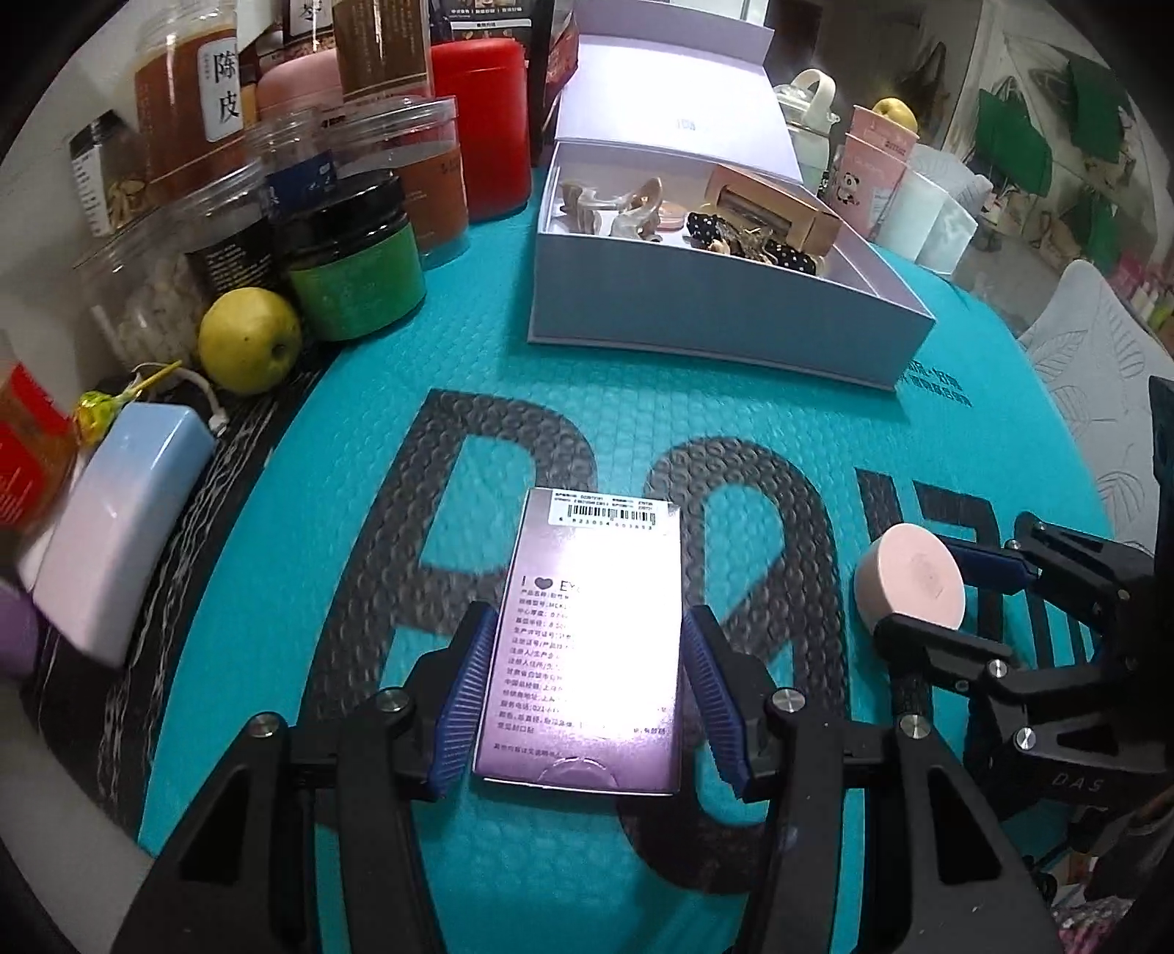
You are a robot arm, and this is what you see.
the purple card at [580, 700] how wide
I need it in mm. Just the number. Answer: 48
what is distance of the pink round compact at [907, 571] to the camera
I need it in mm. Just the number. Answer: 131
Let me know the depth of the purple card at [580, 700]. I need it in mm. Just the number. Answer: 104
